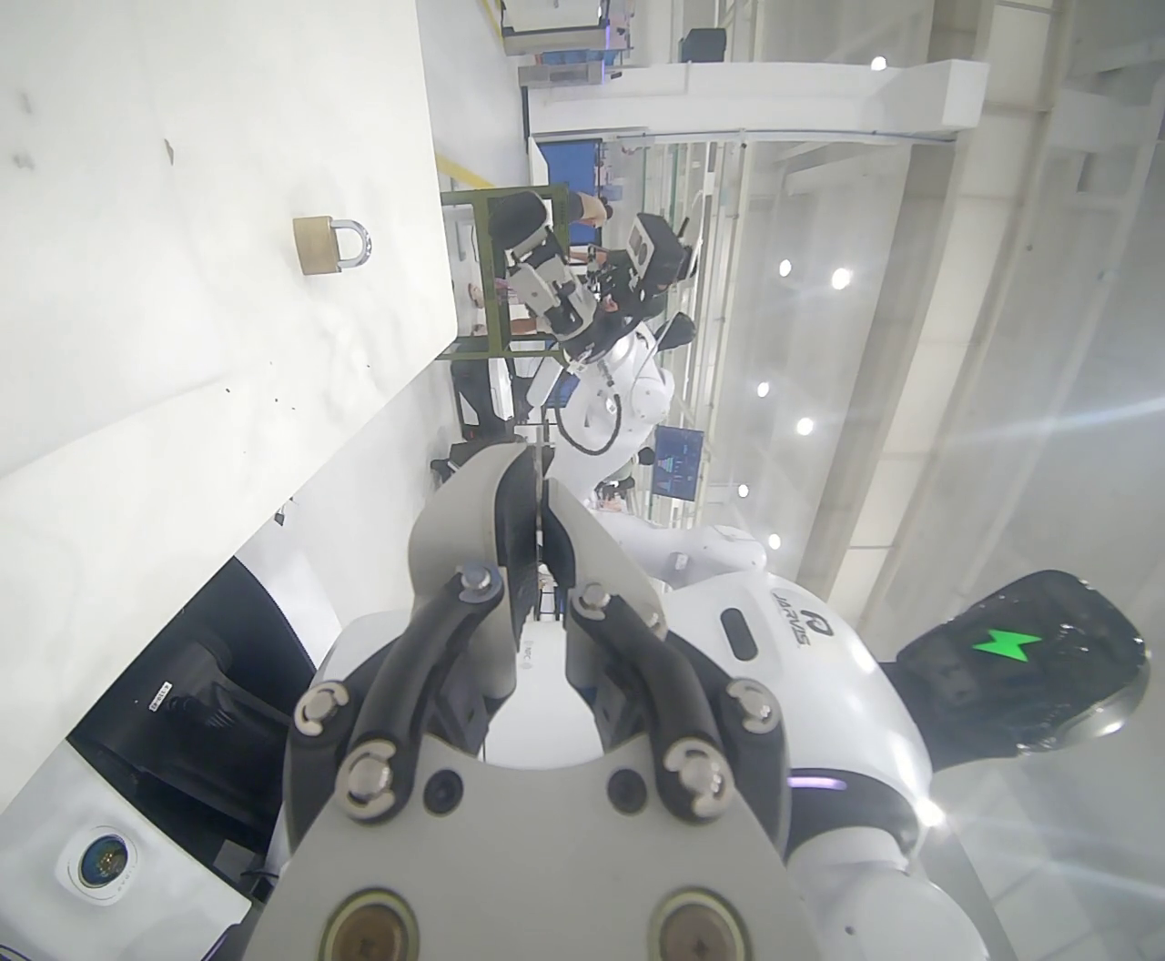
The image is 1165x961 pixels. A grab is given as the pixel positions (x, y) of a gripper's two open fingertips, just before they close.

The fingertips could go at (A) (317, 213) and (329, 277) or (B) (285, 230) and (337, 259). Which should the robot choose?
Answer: A

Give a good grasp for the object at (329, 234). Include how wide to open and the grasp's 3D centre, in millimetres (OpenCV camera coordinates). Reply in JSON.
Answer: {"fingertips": [[324, 210], [336, 280]], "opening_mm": 59, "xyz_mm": [-202, -220, 390]}

